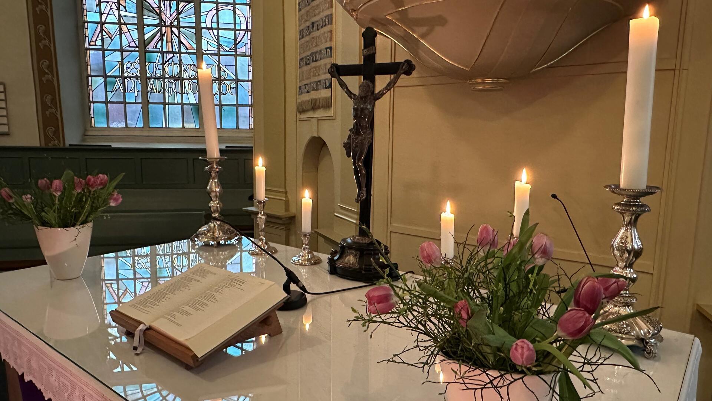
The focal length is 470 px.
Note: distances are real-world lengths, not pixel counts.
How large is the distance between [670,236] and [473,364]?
1.53m

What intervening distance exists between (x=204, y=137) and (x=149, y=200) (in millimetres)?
1385

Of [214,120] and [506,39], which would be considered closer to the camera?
[506,39]

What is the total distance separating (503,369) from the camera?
2.07ft

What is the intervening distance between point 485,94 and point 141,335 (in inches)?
70.1

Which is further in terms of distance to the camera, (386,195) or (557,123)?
(386,195)

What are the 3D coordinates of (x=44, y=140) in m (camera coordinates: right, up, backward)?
(-3.62, 0.69, -5.52)

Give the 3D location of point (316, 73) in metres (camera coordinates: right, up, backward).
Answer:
(-0.29, 0.94, -3.52)

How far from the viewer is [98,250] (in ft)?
16.9

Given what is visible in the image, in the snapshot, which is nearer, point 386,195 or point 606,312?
point 606,312

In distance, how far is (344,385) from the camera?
91 centimetres

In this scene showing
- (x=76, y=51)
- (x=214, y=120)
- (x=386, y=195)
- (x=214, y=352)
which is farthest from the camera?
(x=76, y=51)

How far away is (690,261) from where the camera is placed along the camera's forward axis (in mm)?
1767

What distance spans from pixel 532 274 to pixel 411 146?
1881mm

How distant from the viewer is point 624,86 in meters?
1.85

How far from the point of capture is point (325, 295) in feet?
4.62

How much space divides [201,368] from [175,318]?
15cm

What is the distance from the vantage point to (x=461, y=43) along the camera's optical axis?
64.9 inches

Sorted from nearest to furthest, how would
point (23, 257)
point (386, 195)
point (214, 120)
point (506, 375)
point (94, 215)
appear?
point (506, 375)
point (94, 215)
point (214, 120)
point (386, 195)
point (23, 257)

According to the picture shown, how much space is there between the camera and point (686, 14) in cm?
168

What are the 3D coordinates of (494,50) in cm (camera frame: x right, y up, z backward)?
(48, 52, -165)

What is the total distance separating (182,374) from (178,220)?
4.84 metres

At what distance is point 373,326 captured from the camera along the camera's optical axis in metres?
1.21
